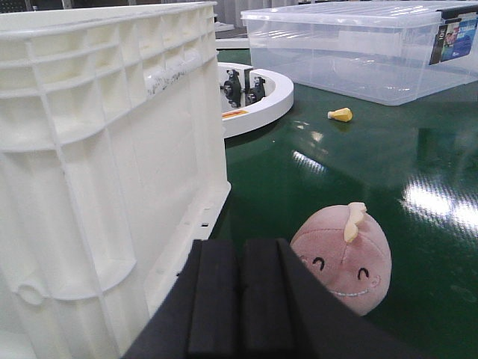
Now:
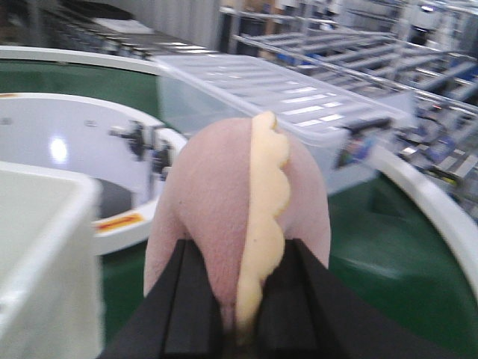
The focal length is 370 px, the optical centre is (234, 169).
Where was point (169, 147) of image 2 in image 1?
[261, 81]
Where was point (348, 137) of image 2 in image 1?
[442, 21]
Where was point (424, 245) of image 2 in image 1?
out of view
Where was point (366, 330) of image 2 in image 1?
on the gripper
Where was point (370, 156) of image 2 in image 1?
[471, 51]
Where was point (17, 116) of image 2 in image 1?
hidden
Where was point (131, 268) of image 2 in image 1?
[243, 148]
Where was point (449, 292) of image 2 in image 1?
out of view
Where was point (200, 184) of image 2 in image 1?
out of view
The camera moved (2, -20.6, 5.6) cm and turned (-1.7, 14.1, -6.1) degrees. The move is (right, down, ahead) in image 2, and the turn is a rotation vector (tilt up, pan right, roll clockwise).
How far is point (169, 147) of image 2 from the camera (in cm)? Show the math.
Match in image 1: (261, 81)
Lens distortion: small
With the camera's turn undone = (261, 81) rotated by (1.7, -14.1, 6.1) degrees = (179, 67)
Shift in y = 67 - 147 = -80 px
Pixels from centre = 67 - 169 = -102 px
Depth = (focal length × move down - pixels from centre × move ahead) / shift = (370 × (-20.6) - (-102) × 5.6) / (-80) = (-7622 - (-571.2)) / (-80) = -7050.8 / (-80) = 88.1 cm
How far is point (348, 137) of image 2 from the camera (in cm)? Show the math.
Match in image 1: (442, 21)
Lens distortion: small
With the camera's turn undone = (442, 21) rotated by (1.7, -14.1, 6.1) degrees = (350, 40)
Shift in y = 40 - 137 = -97 px
Pixels from centre = 40 - 169 = -129 px
Depth = (focal length × move down - pixels from centre × move ahead) / shift = (370 × (-20.6) - (-129) × 5.6) / (-97) = (-7622 - (-722.4)) / (-97) = -6899.6 / (-97) = 71.1 cm
